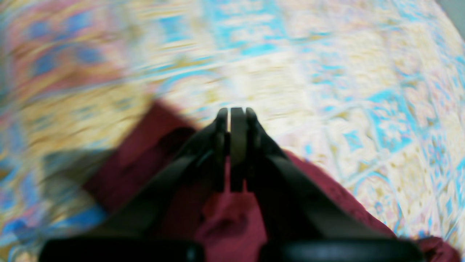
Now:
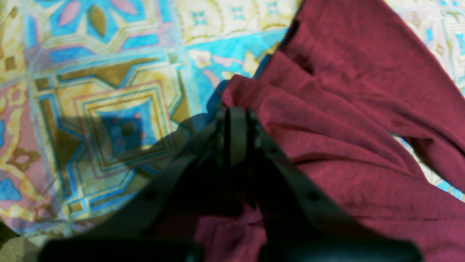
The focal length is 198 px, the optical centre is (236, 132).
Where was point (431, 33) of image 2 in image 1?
[309, 149]
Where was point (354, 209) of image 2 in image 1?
out of view
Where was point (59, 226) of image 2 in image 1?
out of view
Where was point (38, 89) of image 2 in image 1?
out of view
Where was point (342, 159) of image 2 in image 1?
out of view
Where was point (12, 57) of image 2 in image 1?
out of view
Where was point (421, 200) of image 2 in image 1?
out of view
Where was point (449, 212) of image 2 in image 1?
out of view
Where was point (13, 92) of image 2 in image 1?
out of view
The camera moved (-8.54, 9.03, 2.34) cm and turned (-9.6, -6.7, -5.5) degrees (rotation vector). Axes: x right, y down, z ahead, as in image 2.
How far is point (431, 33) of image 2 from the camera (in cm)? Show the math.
In image 1: (309, 149)
Lens distortion: too large to triangulate
Estimated depth ≈ 19.3 cm
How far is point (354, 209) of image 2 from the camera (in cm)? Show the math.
In image 1: out of view, so can't triangulate
Estimated depth ≈ 14.9 cm
